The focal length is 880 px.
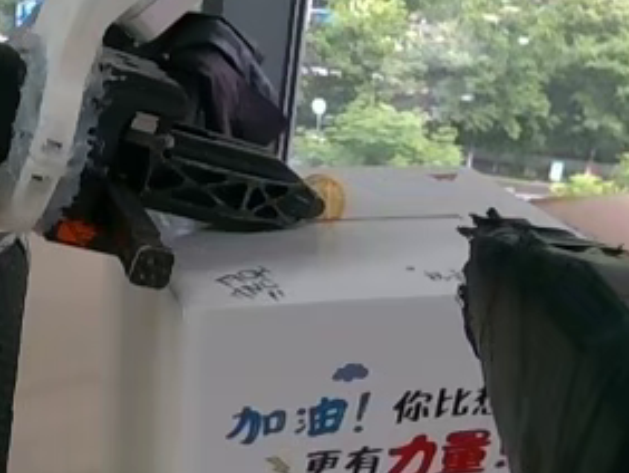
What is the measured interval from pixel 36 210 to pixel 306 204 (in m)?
0.095

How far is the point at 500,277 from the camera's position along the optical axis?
0.315 feet

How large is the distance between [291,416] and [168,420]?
0.039 m

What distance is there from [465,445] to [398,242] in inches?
2.91

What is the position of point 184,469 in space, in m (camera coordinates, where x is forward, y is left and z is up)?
(0.280, 0.042, -0.074)

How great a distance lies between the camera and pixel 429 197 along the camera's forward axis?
36.1 cm

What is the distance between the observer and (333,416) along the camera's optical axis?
29.4 cm

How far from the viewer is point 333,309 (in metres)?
0.272

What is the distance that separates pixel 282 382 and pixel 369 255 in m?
0.053

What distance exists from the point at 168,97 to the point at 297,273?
0.224 ft

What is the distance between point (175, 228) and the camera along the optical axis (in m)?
0.292

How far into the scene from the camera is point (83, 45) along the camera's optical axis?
0.232 metres

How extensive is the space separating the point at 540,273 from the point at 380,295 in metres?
0.191

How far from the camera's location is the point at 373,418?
0.301 meters

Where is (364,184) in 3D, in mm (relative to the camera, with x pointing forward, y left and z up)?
(363, -19, 21)

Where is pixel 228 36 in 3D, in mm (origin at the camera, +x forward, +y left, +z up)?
(922, 91, 211)

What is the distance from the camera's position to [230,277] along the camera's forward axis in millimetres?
270

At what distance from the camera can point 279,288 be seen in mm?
270
